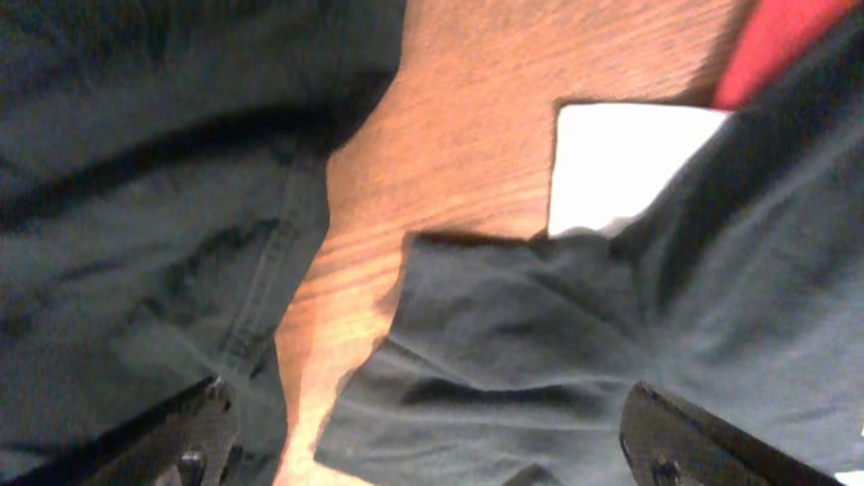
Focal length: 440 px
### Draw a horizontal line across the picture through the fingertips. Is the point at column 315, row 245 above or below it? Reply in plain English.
The point at column 315, row 245 appears above the fingertips in the picture.

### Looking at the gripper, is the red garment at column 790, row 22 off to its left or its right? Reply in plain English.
To line up with the red garment at column 790, row 22, the gripper must shift right.

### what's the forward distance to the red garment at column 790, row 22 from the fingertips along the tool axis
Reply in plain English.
Projected onto the approach axis, the distance from the fingertips to the red garment at column 790, row 22 comes to 4.7 inches.

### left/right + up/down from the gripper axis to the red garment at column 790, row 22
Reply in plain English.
The sideways and vertical offset from the gripper's axis to the red garment at column 790, row 22 is 5.6 inches to the right and 3.1 inches up.

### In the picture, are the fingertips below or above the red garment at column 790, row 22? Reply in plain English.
In the picture, the fingertips are below the red garment at column 790, row 22.

